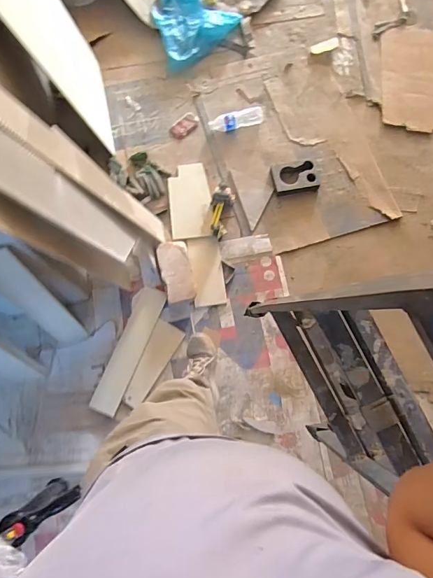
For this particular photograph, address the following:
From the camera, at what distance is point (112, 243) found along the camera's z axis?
3.887 feet

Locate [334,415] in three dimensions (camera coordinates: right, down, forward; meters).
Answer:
(0.284, 0.303, 0.971)

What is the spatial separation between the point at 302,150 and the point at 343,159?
0.172 meters

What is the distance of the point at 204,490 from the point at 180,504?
0.024 meters

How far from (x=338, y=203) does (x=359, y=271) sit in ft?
0.935

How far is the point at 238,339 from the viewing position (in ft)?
4.835

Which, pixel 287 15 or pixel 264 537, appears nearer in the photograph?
pixel 264 537

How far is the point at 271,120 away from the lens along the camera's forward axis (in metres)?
1.707

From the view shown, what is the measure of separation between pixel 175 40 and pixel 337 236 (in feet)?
3.508

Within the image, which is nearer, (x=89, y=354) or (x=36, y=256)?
(x=36, y=256)

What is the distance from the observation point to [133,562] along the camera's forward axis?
214 millimetres

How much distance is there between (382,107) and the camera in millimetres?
1775

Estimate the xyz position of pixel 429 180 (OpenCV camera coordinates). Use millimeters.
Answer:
(870, -445, 1637)

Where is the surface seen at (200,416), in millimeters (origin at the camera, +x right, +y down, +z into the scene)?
(-30, 242, 774)

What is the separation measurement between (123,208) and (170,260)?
29.3 centimetres

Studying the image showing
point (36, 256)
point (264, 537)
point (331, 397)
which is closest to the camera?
point (264, 537)

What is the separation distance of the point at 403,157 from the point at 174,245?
101.0 cm

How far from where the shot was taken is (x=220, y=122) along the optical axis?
1681 millimetres

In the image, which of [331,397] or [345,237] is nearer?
[331,397]

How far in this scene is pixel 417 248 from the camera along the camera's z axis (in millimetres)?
1557

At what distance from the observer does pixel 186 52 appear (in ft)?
5.665

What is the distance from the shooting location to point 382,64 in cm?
174.4

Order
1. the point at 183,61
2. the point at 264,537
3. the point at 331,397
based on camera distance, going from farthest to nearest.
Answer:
1. the point at 183,61
2. the point at 331,397
3. the point at 264,537
